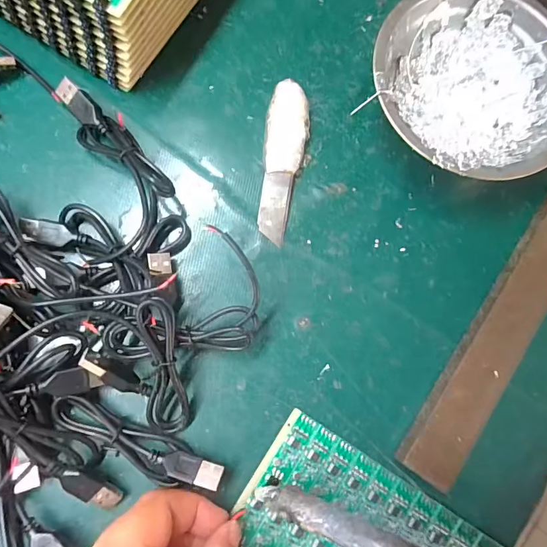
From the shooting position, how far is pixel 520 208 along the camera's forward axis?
25.9 cm

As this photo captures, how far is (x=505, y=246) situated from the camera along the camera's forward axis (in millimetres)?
254

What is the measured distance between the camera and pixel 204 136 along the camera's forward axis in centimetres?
25.9

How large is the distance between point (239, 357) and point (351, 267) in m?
0.088

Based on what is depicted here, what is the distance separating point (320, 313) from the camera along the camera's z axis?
0.242 meters

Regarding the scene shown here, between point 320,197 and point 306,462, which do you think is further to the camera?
point 320,197

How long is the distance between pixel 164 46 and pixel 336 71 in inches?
4.51

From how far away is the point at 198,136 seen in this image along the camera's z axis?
10.18 inches

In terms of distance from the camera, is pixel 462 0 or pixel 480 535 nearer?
pixel 480 535

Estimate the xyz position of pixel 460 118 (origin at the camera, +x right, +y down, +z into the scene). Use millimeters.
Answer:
(124, -103, 259)

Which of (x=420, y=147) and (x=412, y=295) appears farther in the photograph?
(x=412, y=295)

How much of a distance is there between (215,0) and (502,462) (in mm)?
347

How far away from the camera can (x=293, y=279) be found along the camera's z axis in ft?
0.800

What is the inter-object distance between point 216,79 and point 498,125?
189 millimetres

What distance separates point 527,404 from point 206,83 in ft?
0.943

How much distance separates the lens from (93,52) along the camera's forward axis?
240 mm

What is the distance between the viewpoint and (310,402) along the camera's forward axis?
0.233 metres

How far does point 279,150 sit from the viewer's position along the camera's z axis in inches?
9.87

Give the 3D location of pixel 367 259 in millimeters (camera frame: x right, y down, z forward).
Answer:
(59, -9, 249)

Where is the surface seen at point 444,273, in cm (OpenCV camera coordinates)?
(10.9, 0.0, 25.1)

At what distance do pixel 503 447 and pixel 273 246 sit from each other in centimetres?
18.4
